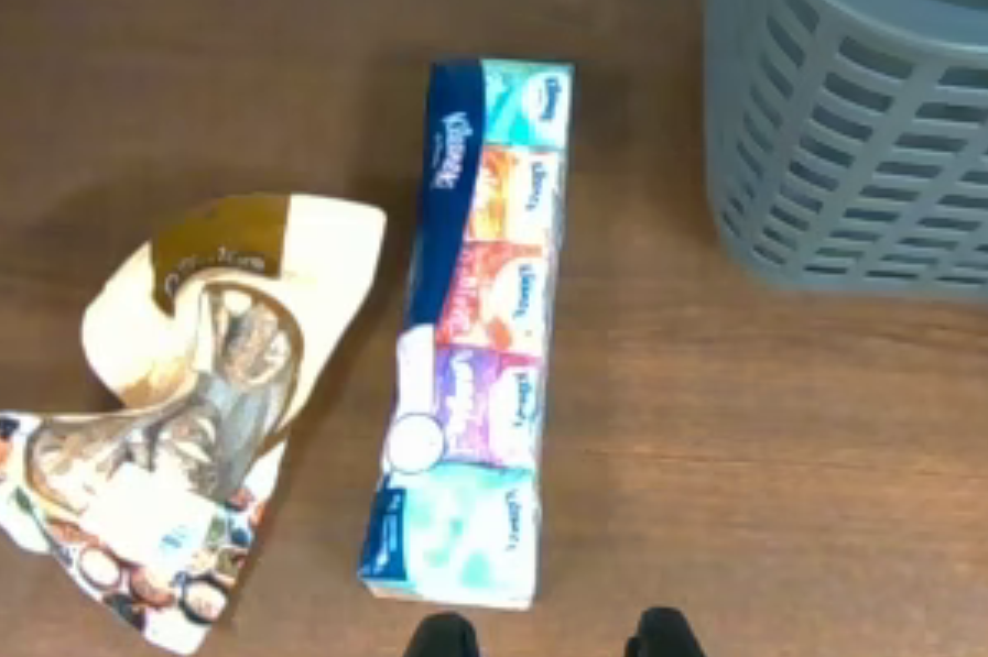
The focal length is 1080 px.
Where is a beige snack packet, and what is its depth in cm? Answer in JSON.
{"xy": [127, 490], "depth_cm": 45.9}
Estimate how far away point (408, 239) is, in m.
0.57
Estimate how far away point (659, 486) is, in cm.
52.7
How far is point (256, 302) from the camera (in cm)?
49.9
